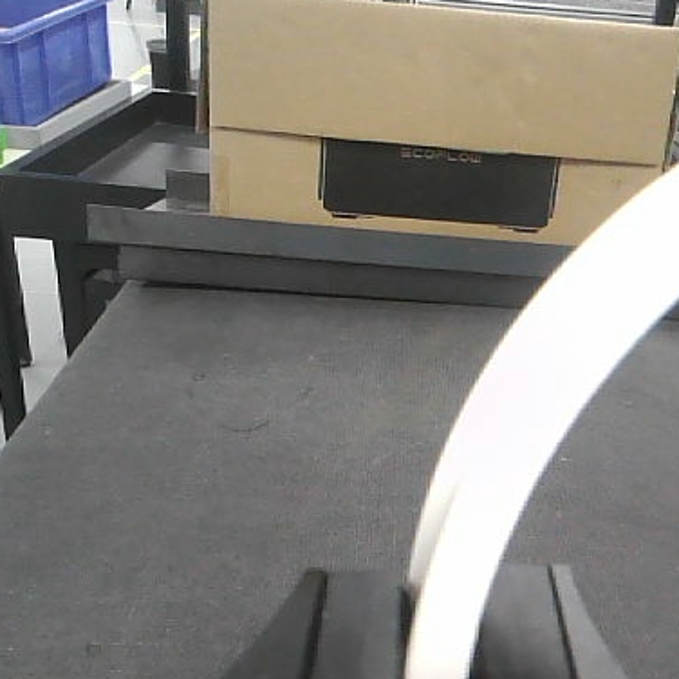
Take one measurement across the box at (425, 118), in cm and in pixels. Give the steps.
Actual size ≈ 44.6 cm
Endpoints: (212, 101), (671, 139)
Size in the image = √((671 - 212)² + (139 - 101)²) = 461 px
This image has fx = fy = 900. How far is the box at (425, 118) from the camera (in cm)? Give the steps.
Distance from the camera = focal length × actual size / size in the image = 900 × 44.6 / 461 = 87.1 cm
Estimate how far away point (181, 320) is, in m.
0.866
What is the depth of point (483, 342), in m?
0.873
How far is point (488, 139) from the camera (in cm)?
88.0
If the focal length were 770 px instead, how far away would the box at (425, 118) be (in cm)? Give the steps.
Distance from the camera = focal length × actual size / size in the image = 770 × 44.6 / 461 = 74.5 cm
